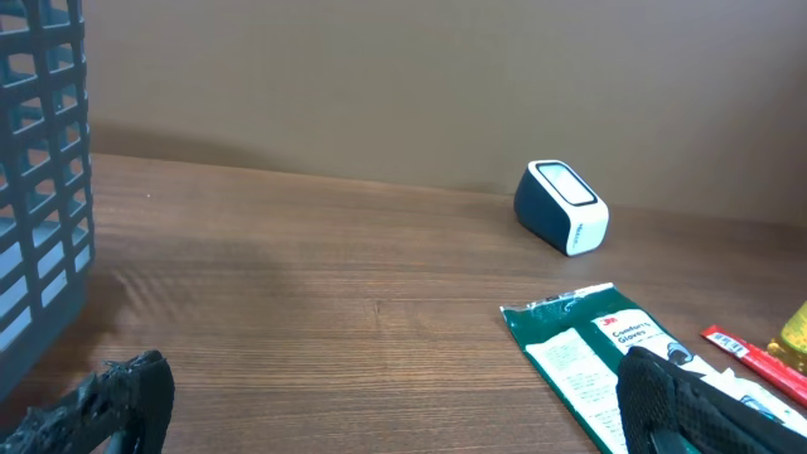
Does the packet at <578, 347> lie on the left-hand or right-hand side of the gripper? right
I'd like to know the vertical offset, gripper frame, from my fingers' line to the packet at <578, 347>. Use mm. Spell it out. six millimetres up
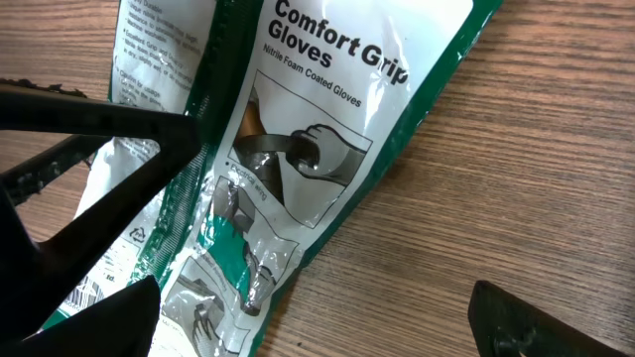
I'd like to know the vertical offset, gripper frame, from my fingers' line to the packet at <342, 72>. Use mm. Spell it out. fifty-nine millimetres up
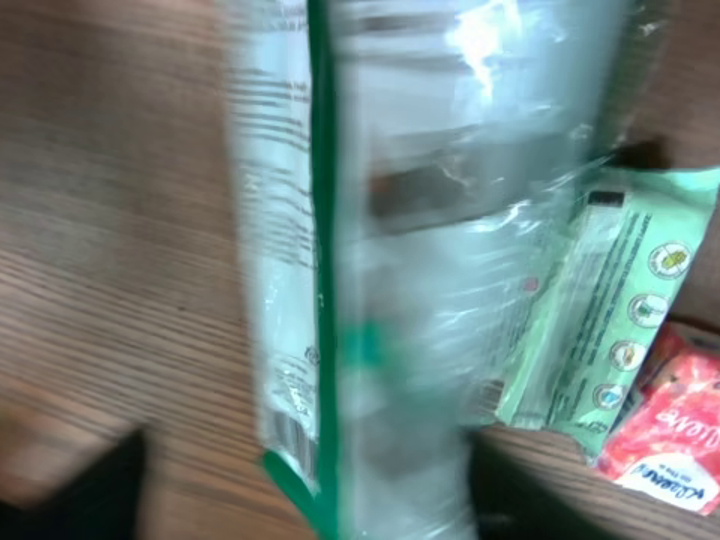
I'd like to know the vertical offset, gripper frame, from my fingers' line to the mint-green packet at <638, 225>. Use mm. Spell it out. nineteen millimetres up
